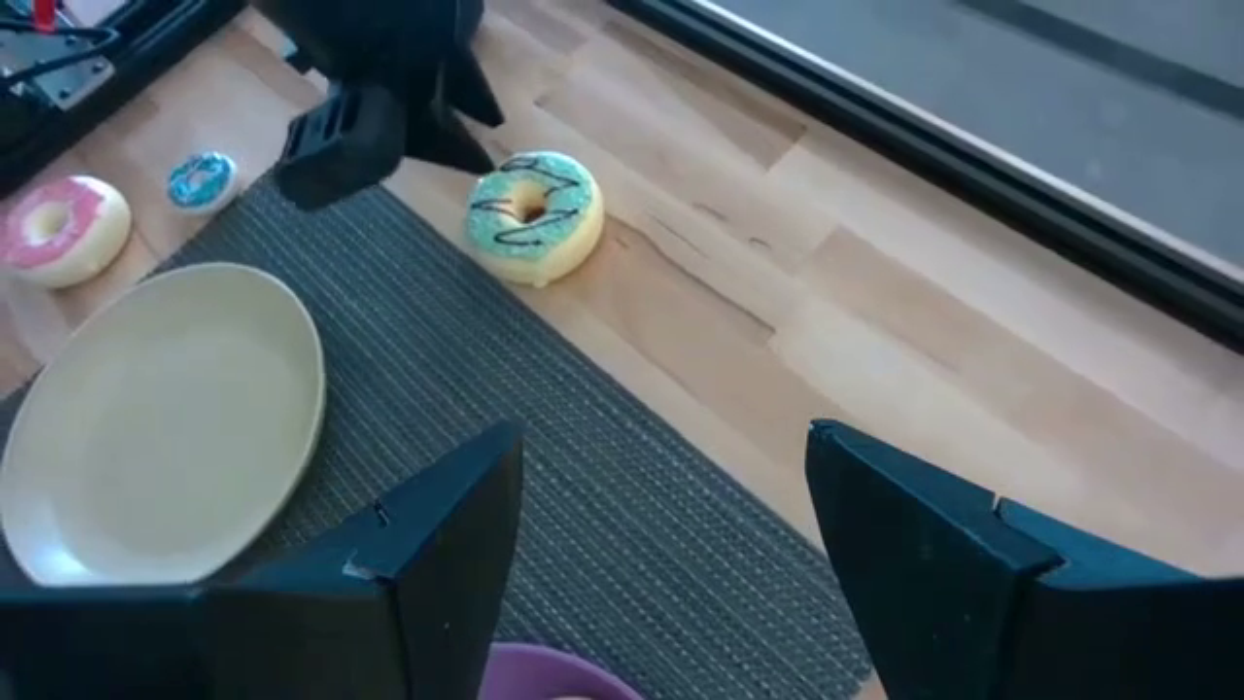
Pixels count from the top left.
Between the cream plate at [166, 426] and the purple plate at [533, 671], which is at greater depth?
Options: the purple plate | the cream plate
the cream plate

